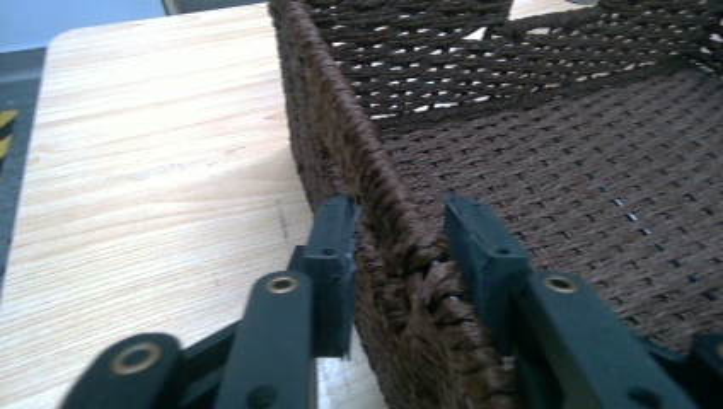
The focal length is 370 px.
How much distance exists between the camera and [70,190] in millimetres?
239

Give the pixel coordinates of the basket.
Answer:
(328, 99)

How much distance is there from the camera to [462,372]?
0.226 feet

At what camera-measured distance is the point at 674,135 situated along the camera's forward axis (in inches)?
10.34

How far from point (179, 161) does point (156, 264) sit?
0.264 feet

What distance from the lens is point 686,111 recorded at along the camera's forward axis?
278 mm

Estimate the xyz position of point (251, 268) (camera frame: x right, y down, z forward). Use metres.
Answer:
(-0.063, 0.036, 0.210)

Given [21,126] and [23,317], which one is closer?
[23,317]

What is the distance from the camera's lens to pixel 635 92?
290 mm

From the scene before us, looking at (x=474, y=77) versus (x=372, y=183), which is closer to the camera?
(x=372, y=183)

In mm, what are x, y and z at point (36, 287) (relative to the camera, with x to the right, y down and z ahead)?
(-177, 45, 199)

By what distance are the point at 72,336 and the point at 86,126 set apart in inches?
6.47

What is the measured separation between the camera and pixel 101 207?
0.232 metres

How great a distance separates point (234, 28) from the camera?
0.363 metres

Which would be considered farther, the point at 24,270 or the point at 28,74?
the point at 28,74

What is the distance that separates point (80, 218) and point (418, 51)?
0.235 meters

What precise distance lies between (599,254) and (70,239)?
304 millimetres

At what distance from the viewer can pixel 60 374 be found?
17.4 centimetres
